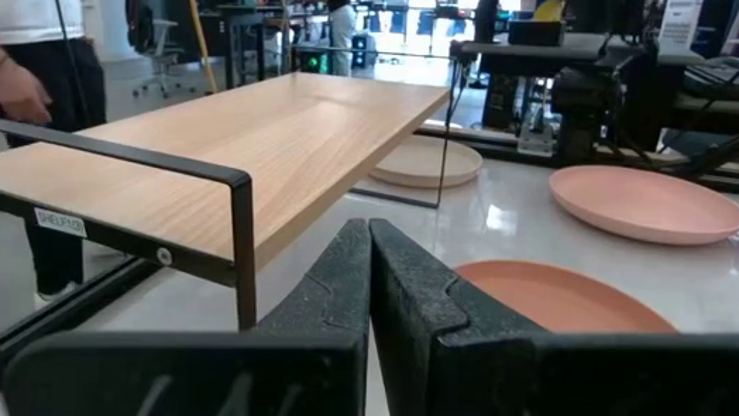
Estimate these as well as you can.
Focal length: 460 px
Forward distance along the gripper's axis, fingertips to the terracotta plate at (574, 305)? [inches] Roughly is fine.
around 8 in
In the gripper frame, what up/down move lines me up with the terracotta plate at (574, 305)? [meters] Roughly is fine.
0.18 m down
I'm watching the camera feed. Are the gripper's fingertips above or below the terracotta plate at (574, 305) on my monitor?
above
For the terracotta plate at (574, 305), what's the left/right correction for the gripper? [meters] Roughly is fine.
0.19 m right
